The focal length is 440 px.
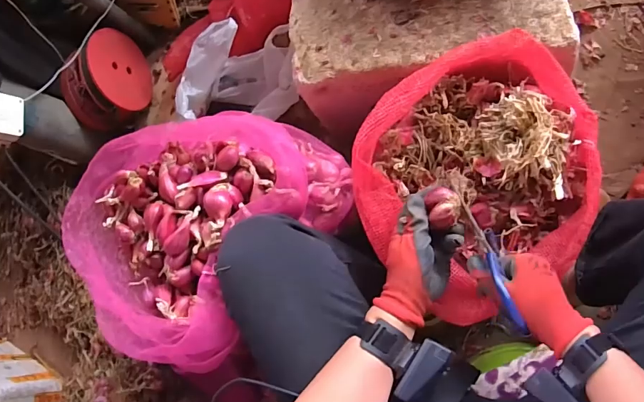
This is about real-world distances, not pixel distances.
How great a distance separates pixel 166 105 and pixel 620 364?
1.178m

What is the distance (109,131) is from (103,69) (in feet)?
0.594

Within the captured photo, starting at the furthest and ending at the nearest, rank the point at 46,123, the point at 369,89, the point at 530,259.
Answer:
the point at 46,123 > the point at 369,89 > the point at 530,259

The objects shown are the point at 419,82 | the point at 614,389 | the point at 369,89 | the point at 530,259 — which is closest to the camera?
the point at 614,389

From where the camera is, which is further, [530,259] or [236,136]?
[236,136]

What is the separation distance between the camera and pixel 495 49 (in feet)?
1.777

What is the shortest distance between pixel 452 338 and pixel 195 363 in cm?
51.4

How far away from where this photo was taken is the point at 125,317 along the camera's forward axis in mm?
533

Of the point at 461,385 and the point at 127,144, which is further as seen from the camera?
the point at 127,144

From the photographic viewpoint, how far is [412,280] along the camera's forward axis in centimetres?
44.6

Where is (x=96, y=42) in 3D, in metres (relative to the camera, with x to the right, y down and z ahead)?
(-0.623, -0.408, 1.016)

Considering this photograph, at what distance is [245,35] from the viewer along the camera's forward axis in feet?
3.340

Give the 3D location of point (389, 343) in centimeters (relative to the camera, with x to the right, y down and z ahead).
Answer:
(6.5, 14.4, 42.1)

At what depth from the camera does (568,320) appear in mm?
366

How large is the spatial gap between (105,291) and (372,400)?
0.388m

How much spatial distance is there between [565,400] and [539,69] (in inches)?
16.94

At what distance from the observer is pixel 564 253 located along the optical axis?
49.6 centimetres

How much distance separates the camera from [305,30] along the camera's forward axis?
2.222ft

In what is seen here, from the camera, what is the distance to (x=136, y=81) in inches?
44.58

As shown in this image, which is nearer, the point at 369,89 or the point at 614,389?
the point at 614,389

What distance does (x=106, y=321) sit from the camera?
52.9 centimetres

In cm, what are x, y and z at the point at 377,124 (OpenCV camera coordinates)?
(6.7, -9.3, 52.3)

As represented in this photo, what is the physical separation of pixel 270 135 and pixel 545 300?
1.373 ft
